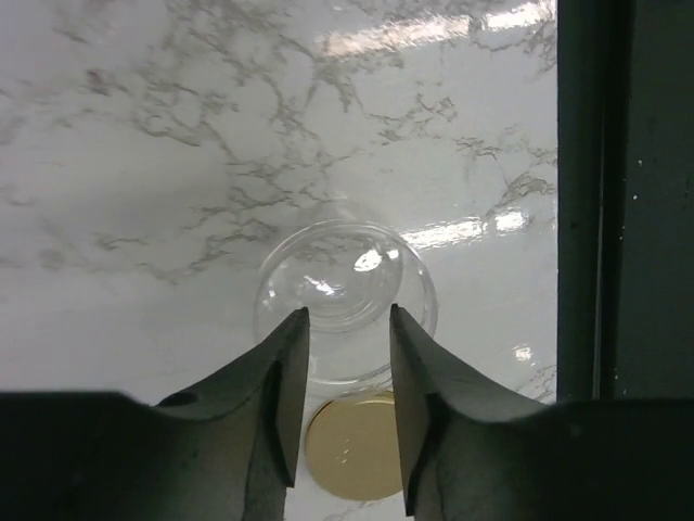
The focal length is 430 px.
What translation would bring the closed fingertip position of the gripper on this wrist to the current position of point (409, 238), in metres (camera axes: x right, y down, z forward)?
(0.034, -0.032, 0.093)

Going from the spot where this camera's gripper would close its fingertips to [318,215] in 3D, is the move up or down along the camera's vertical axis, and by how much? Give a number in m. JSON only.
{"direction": "up", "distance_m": 0.044}

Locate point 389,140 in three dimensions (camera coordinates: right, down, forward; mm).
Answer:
(19, -64, 223)

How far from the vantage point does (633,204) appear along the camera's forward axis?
24.7cm

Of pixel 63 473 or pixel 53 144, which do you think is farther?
pixel 53 144

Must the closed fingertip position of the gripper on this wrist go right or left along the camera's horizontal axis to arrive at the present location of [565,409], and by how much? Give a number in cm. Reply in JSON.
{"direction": "right", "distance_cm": 2.0}

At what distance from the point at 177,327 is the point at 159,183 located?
0.082 meters

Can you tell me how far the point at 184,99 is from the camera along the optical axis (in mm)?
207

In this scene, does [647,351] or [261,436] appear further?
[647,351]

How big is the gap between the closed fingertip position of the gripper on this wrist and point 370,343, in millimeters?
117

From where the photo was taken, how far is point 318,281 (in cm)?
24.5

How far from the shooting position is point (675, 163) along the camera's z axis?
0.789 feet

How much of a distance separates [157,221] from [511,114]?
0.196 m

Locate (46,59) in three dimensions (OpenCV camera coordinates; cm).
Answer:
(-14.3, -9.4, 19.6)

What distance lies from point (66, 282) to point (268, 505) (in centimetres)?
20.7

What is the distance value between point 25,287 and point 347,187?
183 mm

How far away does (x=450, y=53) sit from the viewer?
21.2 cm

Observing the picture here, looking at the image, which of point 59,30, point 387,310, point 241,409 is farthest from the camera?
point 387,310

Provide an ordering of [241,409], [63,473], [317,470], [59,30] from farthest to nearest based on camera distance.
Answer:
1. [317,470]
2. [59,30]
3. [241,409]
4. [63,473]

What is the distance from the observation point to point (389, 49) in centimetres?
20.9

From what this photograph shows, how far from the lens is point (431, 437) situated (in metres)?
0.076

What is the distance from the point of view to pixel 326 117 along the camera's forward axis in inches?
8.52

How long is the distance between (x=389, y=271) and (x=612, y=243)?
0.139 m

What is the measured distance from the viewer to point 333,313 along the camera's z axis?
25.2 centimetres

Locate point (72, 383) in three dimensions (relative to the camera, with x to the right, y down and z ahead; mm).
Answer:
(-167, 72, 250)

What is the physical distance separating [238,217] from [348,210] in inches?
2.35
